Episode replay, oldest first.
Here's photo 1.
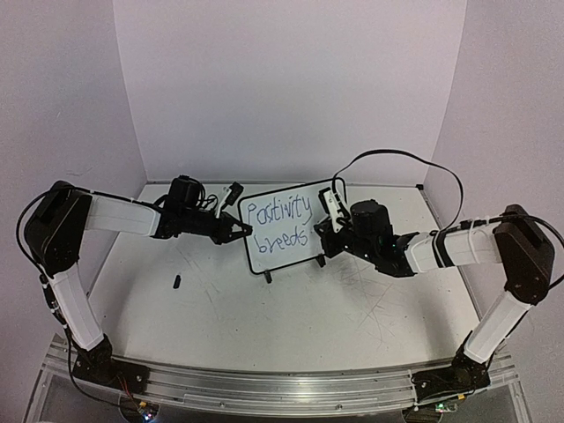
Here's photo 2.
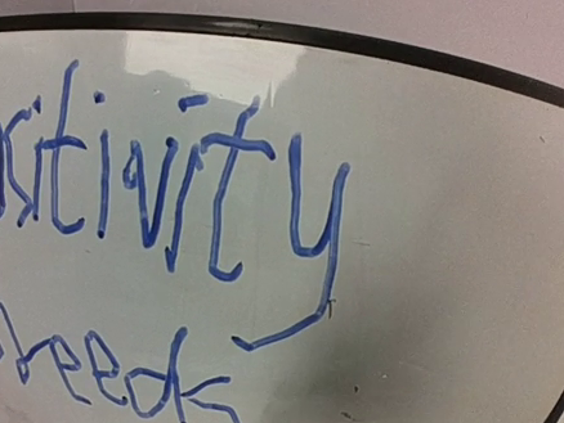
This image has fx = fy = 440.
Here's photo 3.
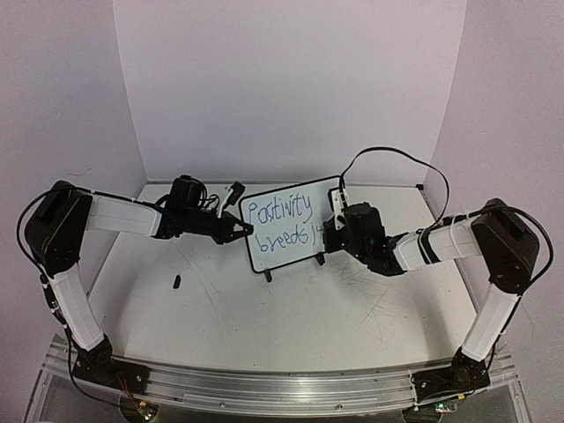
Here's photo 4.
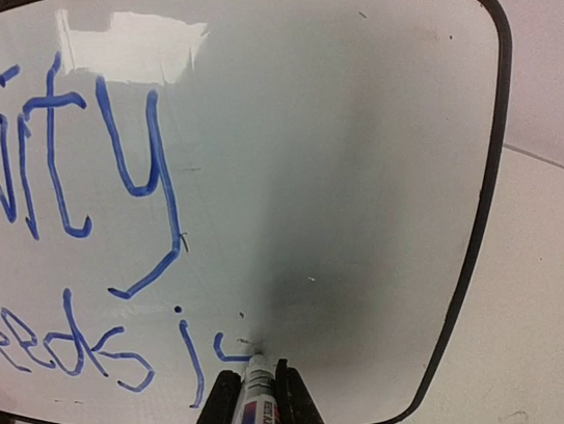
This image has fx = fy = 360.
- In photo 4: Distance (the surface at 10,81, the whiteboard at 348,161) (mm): 115
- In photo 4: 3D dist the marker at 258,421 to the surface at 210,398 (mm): 17
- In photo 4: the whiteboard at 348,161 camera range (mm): 111
